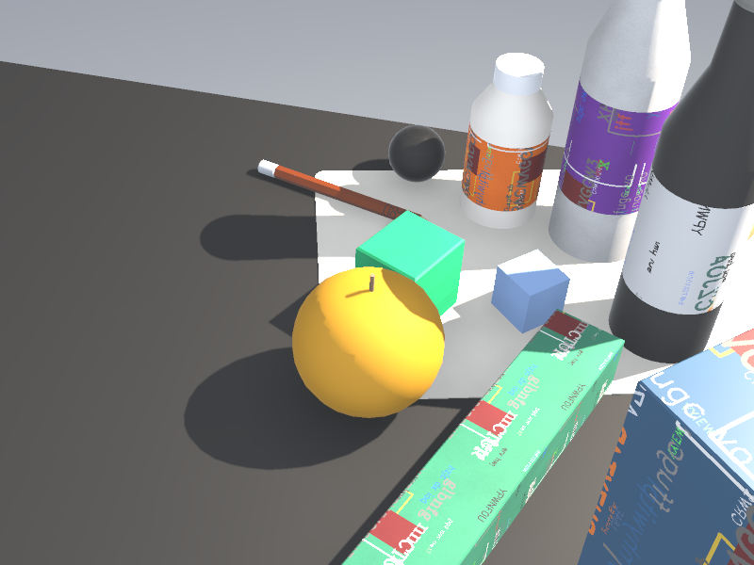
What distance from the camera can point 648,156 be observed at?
0.602 meters

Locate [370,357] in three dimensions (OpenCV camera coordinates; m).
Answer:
(-0.003, 0.037, 0.498)

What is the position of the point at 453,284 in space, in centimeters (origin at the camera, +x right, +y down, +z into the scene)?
(4.6, 0.1, 60.2)

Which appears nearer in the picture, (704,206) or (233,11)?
(704,206)

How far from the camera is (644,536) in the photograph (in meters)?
0.381

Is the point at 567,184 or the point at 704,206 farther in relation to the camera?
the point at 567,184

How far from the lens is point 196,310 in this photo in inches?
23.80

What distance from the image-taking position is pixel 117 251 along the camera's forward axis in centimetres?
64.1

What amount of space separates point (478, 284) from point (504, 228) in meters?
0.061

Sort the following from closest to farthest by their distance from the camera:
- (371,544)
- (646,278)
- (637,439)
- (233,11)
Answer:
(637,439) < (371,544) < (646,278) < (233,11)

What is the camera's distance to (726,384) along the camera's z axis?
1.160 ft

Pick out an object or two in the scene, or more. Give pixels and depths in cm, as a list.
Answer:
- bottle (507,145): 63.1 cm
- ball (417,153): 68.2 cm

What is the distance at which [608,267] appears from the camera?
2.137 ft

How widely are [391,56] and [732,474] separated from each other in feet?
7.436

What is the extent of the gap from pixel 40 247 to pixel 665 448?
435 mm

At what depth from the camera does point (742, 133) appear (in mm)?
490

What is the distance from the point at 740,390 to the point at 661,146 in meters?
0.203

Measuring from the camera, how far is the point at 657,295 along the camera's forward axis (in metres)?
0.560
